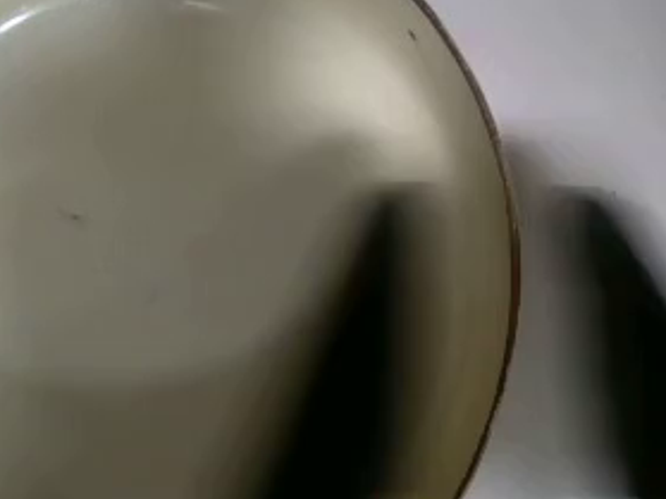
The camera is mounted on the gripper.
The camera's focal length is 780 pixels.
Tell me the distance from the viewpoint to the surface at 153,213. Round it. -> 17 centimetres
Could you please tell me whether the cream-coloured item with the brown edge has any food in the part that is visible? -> No, the visible part looks empty apart from a few tiny dark marks.
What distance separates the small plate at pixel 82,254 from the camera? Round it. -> 17 centimetres
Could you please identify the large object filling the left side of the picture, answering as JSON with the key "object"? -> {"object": "plate or shallow bowl"}
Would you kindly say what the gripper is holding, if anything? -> Nothing appears to be held
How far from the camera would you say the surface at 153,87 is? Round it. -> 17 centimetres
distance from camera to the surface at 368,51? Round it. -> 15 centimetres
